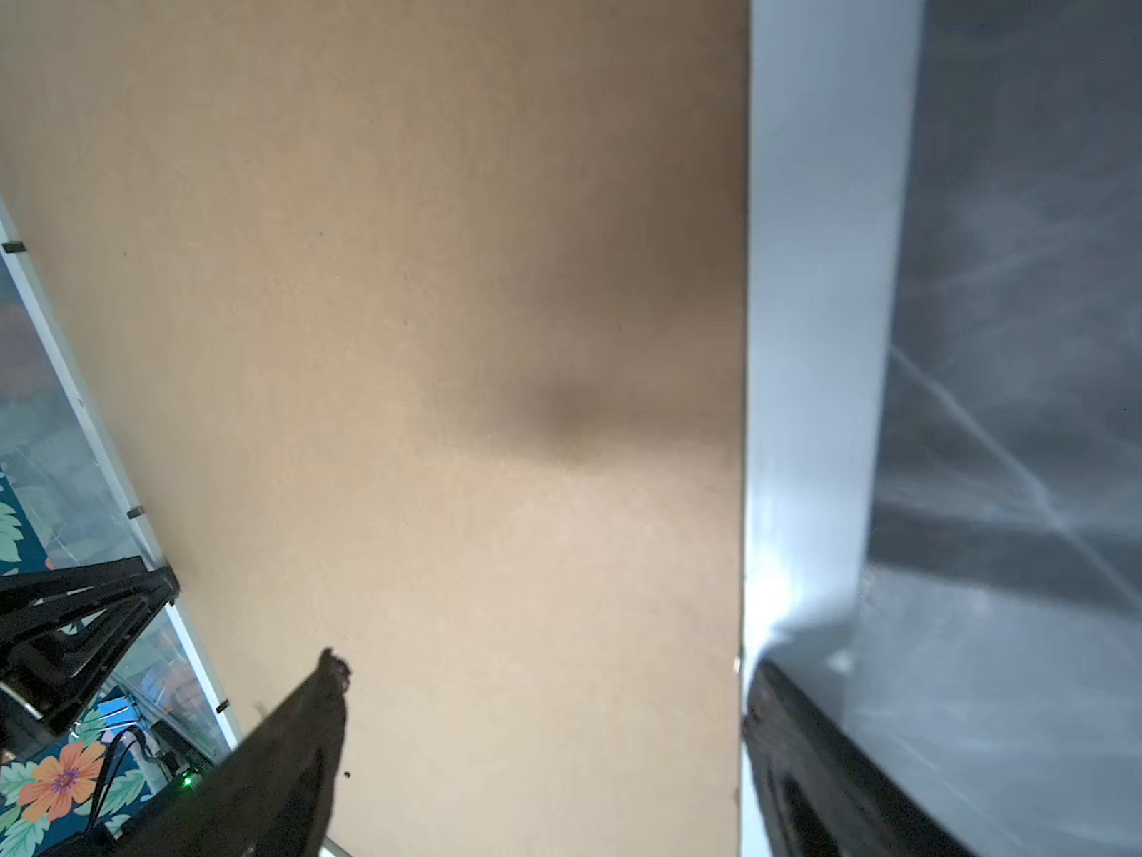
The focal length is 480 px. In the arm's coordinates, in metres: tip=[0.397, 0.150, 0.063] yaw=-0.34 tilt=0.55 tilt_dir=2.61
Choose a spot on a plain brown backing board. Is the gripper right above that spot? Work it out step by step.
Plain brown backing board: pixel (380, 227)
Going straight down, the gripper lands at: (602, 586)
Error right in the image: about -0.055 m
Error up in the image: about 0.080 m
Image right, in the arm's axes = (cos(yaw), sin(yaw)) = (cos(-0.34), sin(-0.34)) = (0.943, -0.333)
Image up, in the arm's axes = (-sin(yaw), cos(yaw)) = (0.333, 0.943)
Move = error right * image right + error up * image up = -0.055 * (0.943, -0.333) + 0.080 * (0.333, 0.943) = (-0.025, 0.094) m
Goal = tip + move = (0.397, 0.150) + (-0.025, 0.094) = (0.372, 0.244) m
Length of the move = sqrt((-0.025)^2 + 0.094^2) = 0.097 m
Lined up (within 0.02 m)? 0.097 >= 0.02, so no
